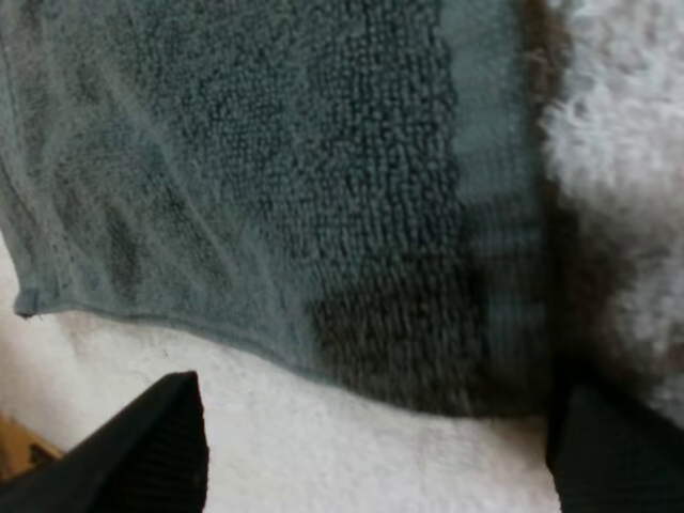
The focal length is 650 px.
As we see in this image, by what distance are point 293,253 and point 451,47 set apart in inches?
2.28

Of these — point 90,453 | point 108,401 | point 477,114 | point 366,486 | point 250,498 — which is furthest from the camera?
point 108,401

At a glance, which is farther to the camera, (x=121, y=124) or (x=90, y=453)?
(x=121, y=124)

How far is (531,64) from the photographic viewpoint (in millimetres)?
103

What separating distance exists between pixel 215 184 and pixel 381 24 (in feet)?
0.216

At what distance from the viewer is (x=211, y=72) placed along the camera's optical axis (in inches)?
6.05

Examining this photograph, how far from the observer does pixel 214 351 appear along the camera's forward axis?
0.214m

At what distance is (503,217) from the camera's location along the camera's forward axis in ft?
0.358

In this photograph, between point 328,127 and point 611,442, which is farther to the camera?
point 328,127

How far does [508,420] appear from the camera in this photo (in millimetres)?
129

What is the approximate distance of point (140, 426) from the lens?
0.085 meters

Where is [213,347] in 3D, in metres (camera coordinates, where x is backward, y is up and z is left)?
(-0.214, -0.027, 0.045)

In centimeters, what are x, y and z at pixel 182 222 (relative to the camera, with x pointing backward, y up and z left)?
(-18.4, 1.2, 4.7)

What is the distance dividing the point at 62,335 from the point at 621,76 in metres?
0.293

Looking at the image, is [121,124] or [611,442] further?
[121,124]

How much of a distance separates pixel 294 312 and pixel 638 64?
0.087 metres

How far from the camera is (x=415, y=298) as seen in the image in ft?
0.405

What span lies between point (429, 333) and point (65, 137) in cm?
16.1

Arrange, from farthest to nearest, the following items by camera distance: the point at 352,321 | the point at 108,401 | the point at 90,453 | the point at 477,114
the point at 108,401 → the point at 352,321 → the point at 477,114 → the point at 90,453

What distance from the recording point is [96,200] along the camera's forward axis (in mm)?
217

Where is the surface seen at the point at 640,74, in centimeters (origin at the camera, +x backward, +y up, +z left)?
(-9.4, 2.8, -4.2)

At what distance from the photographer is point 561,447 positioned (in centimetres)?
11.0

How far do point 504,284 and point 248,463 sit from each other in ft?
0.448
